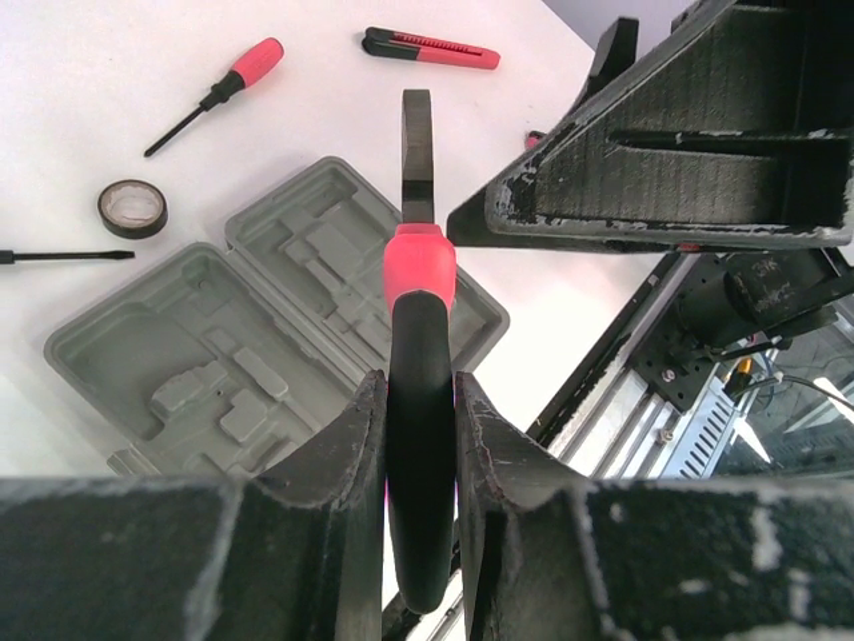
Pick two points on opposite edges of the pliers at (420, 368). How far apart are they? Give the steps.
Actual size: about 16.1 cm
Endpoints: (420, 90), (420, 612)
Apparent size = 612 - 90 = 522 px
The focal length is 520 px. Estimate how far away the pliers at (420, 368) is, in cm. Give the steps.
Depth = focal length * actual size / apparent size = 520 * 16.1 / 522 = 16.0 cm
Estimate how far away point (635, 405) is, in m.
0.461
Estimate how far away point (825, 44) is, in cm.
11.7
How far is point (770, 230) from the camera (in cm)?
12.1
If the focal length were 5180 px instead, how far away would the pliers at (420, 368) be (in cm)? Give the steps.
Depth = focal length * actual size / apparent size = 5180 * 16.1 / 522 = 159.8 cm
